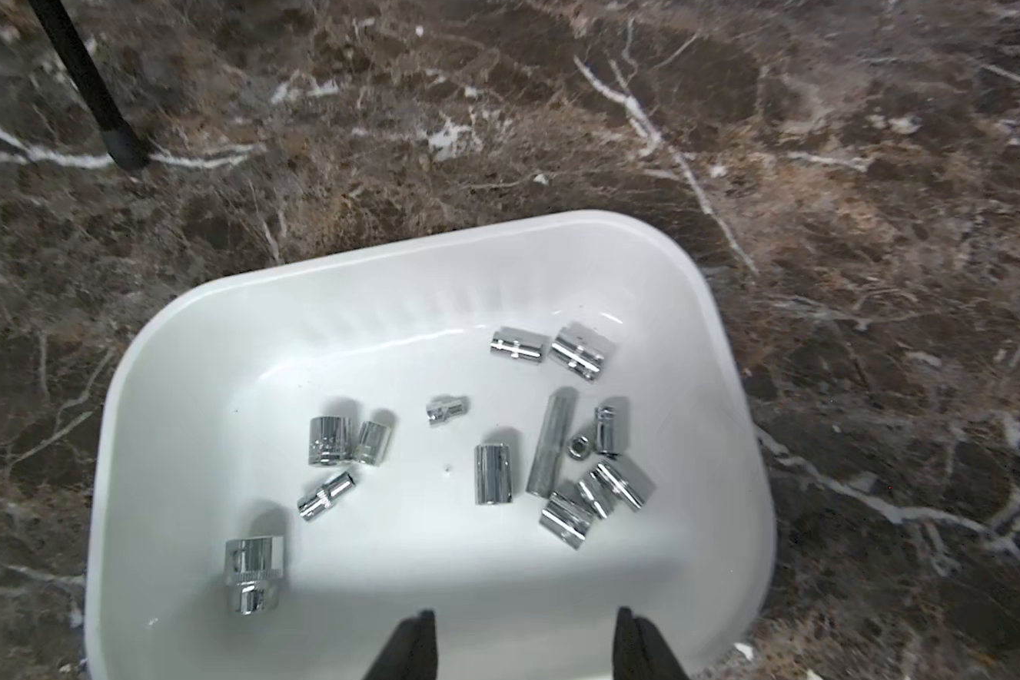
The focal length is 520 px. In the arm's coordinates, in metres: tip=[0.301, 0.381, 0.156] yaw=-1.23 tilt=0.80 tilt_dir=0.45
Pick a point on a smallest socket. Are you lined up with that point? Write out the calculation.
Smallest socket: at (444, 407)
Where the gripper would land, going straight down: (555, 575)
Error right in the picture ≈ -0.053 m
Error up in the picture ≈ 0.071 m
Picture right, in the arm's axes = (cos(yaw), sin(yaw)) = (cos(-1.23), sin(-1.23)) = (0.334, -0.942)
Picture up, in the arm's axes = (-sin(yaw), cos(yaw)) = (0.942, 0.334)
Move = error right × picture right + error up × picture up = -0.053 × (0.334, -0.942) + 0.071 × (0.942, 0.334) = (0.049, 0.074) m
New position = tip + move = (0.301, 0.381) + (0.049, 0.074) = (0.350, 0.455) m
Distance to move = √(0.049² + 0.074²) = 0.089 m
Lined up (within 0.02 m)? 0.089 ≥ 0.02, so no
